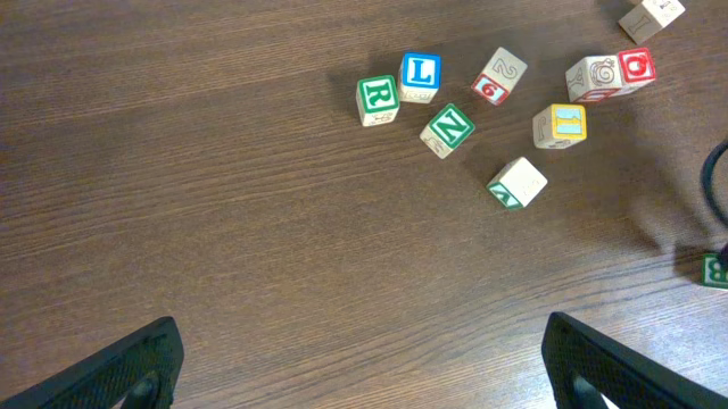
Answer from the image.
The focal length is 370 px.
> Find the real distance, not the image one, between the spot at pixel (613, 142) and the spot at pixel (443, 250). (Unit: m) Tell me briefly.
I'd say 0.196 meters.
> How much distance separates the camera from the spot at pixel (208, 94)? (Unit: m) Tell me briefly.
The camera is 0.326 meters from the spot at pixel (208, 94).
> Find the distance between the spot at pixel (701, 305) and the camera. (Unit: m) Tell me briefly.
I'd estimate 0.329 meters.
